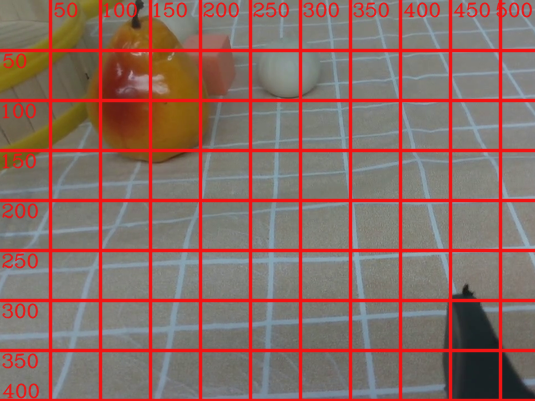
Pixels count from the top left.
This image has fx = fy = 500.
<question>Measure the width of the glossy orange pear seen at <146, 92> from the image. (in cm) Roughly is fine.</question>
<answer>around 8 centimetres</answer>
